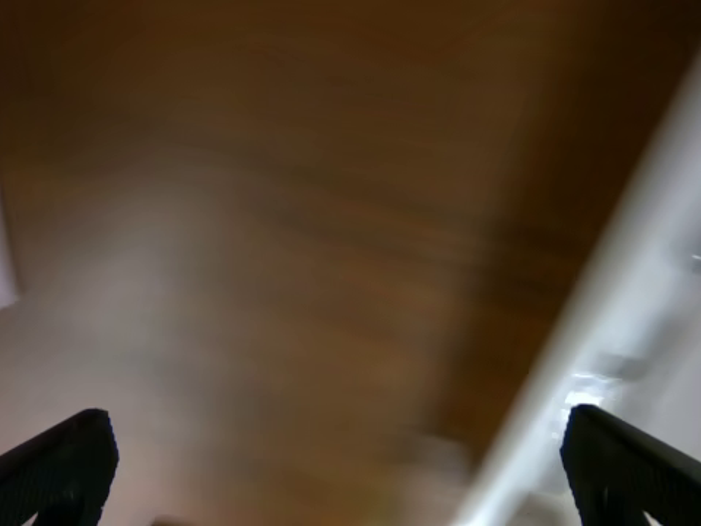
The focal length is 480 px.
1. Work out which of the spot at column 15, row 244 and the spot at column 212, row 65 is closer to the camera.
The spot at column 212, row 65.
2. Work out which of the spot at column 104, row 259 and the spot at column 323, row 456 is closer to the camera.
The spot at column 104, row 259.
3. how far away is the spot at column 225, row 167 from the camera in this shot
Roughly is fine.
23 centimetres.
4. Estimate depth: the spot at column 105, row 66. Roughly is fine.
22 centimetres.
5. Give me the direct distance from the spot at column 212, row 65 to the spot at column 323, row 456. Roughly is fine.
26 centimetres.
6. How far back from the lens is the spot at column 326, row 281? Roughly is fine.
26 centimetres.
